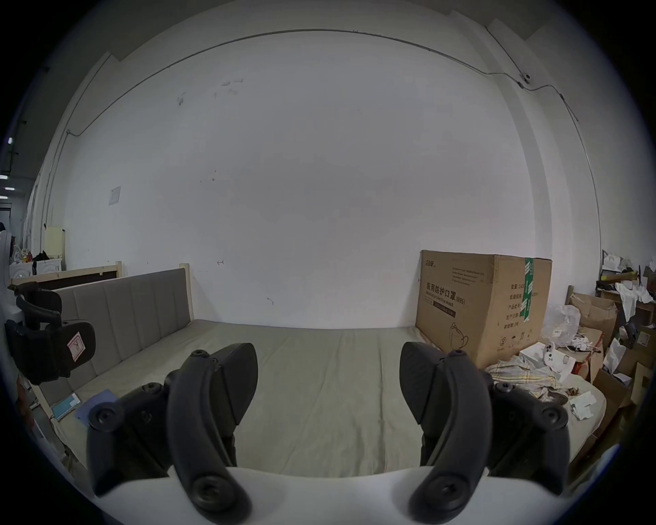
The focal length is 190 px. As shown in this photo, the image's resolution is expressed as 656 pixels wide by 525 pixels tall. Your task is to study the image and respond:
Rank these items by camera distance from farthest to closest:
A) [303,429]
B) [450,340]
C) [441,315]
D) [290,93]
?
[290,93] > [441,315] > [450,340] > [303,429]

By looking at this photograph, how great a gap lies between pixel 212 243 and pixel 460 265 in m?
1.364

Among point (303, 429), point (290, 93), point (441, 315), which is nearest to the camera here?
point (303, 429)

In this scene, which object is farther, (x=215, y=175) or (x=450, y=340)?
(x=215, y=175)

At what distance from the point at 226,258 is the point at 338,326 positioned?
31.77 inches

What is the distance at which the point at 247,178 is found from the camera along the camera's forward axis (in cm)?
105.5

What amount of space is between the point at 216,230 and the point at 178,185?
502 millimetres

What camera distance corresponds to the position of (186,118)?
99.0 cm

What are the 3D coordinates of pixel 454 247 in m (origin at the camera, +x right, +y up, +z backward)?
(0.850, 0.102, -1.121)

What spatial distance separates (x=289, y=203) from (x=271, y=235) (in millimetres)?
213

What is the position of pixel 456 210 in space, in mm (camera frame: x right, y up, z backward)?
(872, 356, -1101)

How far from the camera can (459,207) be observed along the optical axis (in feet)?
3.606

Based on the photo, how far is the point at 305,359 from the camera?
775mm

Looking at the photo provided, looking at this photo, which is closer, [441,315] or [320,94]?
[441,315]

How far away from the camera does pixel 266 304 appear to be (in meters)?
1.115

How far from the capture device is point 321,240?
109.7 cm

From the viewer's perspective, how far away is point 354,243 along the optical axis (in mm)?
1104

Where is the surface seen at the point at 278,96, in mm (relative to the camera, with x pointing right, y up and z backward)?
(-345, 1173, -1009)

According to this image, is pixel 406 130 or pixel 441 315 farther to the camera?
pixel 406 130

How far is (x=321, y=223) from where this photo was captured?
1090mm

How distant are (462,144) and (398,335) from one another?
4.729 feet

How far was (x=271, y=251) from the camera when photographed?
1093mm

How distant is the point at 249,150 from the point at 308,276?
34.78 inches
